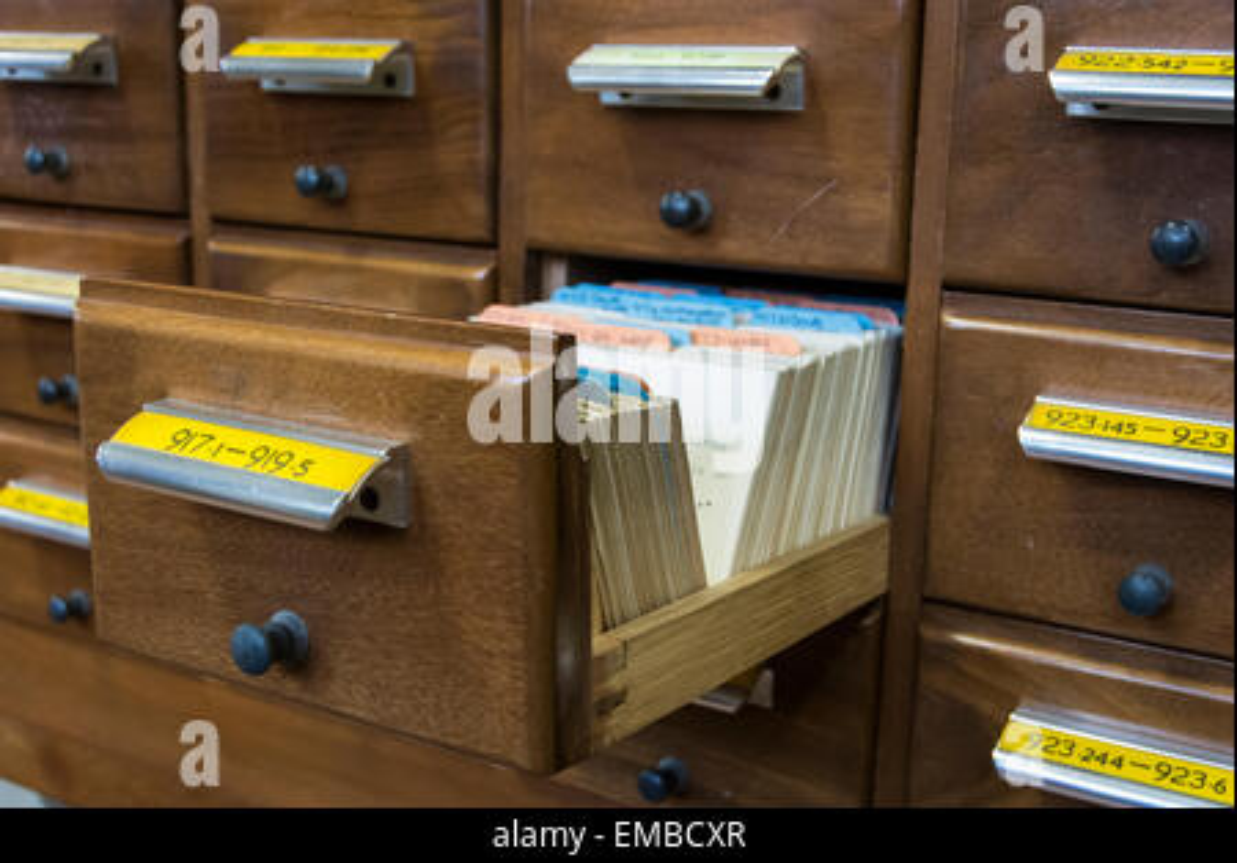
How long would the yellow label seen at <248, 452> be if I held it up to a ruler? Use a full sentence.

The overall length of the yellow label seen at <248, 452> works out to 6.5 cm.

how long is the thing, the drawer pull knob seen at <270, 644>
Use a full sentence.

The estimate for the length of the drawer pull knob seen at <270, 644> is 2.0 cm.

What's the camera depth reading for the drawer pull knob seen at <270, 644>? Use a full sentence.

Measured from the camera, the drawer pull knob seen at <270, 644> is 61.4 cm away.

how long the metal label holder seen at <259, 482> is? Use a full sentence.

Measured end to end, the metal label holder seen at <259, 482> is approximately 7.8 cm.

